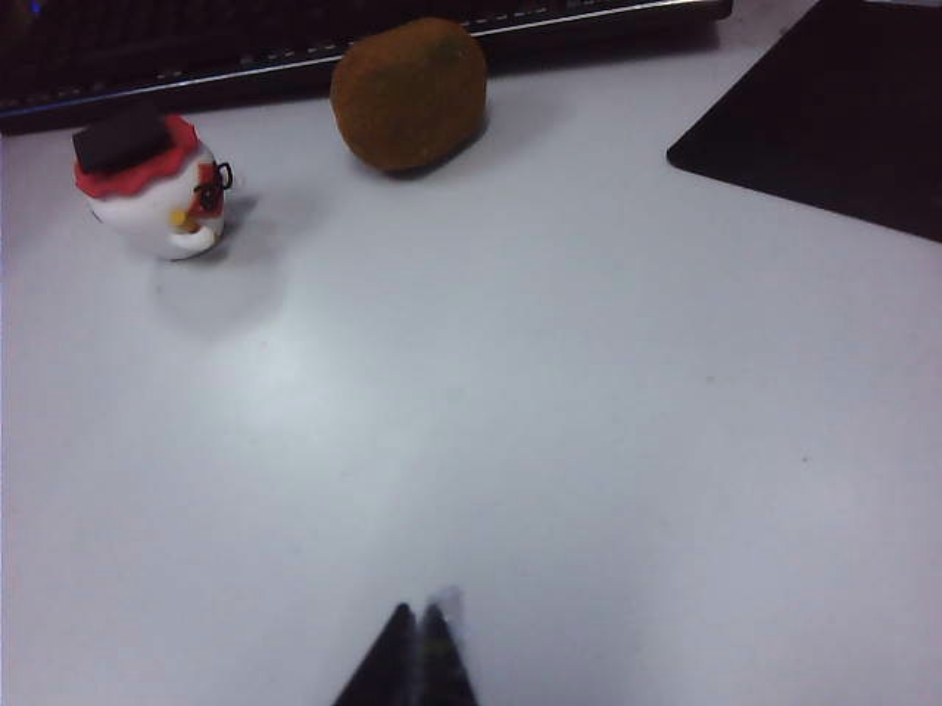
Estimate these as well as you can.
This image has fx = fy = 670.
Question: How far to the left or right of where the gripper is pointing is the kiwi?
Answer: Maybe 1.0 inches to the left.

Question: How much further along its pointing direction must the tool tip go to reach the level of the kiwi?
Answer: 9.0 inches more.

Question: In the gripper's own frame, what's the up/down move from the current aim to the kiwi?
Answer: You need 1.2 inches up.

